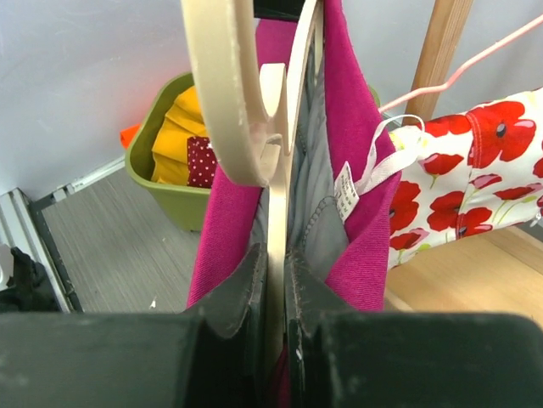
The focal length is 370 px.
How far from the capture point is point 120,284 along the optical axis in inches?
24.91

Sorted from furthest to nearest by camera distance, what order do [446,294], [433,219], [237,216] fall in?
1. [446,294]
2. [433,219]
3. [237,216]

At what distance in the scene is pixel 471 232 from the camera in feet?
1.211

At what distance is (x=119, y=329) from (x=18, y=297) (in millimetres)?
591

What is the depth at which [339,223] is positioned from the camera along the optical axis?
187mm

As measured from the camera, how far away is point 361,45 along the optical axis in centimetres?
78.6

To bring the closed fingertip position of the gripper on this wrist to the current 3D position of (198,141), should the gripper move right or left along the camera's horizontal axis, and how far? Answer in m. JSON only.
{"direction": "left", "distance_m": 0.110}

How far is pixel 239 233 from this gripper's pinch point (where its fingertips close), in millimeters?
18

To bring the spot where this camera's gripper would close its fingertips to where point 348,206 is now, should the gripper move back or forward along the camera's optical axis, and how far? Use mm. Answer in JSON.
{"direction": "forward", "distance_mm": 42}

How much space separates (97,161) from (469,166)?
31.08 inches

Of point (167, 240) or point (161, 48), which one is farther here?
point (161, 48)

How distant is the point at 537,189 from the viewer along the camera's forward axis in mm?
337

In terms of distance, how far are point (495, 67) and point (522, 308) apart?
14.82 inches

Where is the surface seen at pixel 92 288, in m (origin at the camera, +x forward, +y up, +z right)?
(0.632, -0.145, -0.305)

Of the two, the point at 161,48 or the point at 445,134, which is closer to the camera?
the point at 445,134

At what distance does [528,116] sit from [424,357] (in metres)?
0.341

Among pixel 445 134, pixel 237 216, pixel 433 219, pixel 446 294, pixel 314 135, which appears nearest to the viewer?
pixel 237 216

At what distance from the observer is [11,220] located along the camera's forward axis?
730mm

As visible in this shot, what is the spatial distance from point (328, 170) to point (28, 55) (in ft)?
2.198

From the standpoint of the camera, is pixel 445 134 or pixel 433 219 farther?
pixel 433 219

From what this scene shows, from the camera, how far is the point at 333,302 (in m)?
0.087

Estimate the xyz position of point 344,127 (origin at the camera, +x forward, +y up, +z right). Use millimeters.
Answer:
(198, 41, 40)

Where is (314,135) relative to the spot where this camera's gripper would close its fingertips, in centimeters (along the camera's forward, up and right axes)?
(5.5, 5.8, 2.3)

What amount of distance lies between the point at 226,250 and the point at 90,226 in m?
0.650

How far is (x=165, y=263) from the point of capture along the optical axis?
648mm

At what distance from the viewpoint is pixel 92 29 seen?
0.671 meters

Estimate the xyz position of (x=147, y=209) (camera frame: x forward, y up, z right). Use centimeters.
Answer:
(72.2, -1.1, -24.2)
